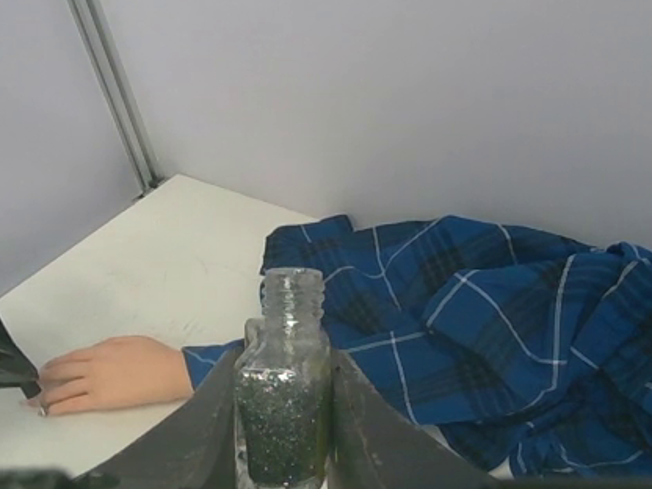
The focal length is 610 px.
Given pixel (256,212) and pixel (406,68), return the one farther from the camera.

Pixel (256,212) is further.

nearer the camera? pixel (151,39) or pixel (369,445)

That would be pixel (369,445).

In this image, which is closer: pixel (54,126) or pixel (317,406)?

Going with pixel (317,406).

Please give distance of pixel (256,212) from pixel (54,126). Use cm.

~30.5cm

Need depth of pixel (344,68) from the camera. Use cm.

That's 61.8cm.

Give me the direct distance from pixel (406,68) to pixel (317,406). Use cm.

The distance is about 50.6cm.

